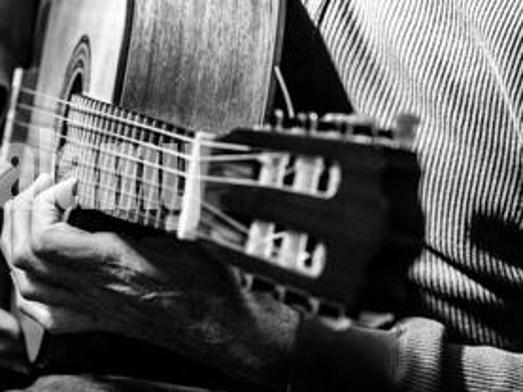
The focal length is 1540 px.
Looking through the camera, the guitar headstock at pixel (316, 206) is about 74.6 centimetres away.
The actual distance between the point at (306, 189) and the guitar headstock at pixel (316, 206) is close to 1.4 centimetres.
Looking at the point at (508, 247) and the point at (306, 189), the one further back is the point at (508, 247).
The point at (395, 366) is at a depth of 91.6 centimetres.
